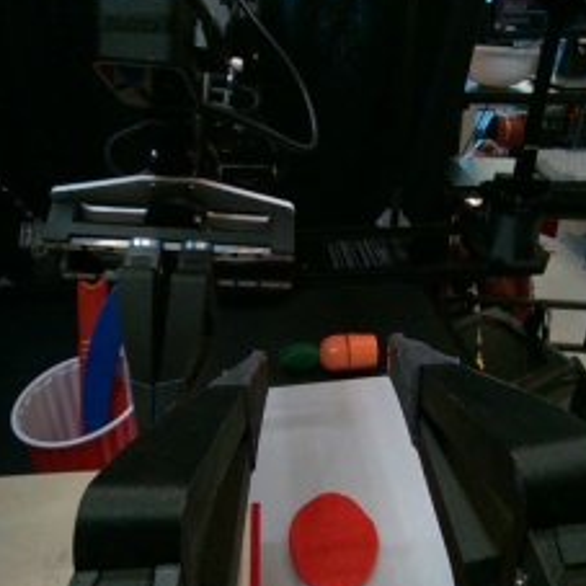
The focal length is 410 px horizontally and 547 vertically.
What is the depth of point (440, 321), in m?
0.645
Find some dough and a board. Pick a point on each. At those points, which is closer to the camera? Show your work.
Dough: at (331, 540), depth ≈ 34.7 cm
Board: at (378, 468), depth ≈ 41.8 cm
Comparison: 34.7 < 41.8
Answer: dough
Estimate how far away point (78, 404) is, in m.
0.372
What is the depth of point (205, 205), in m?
0.247
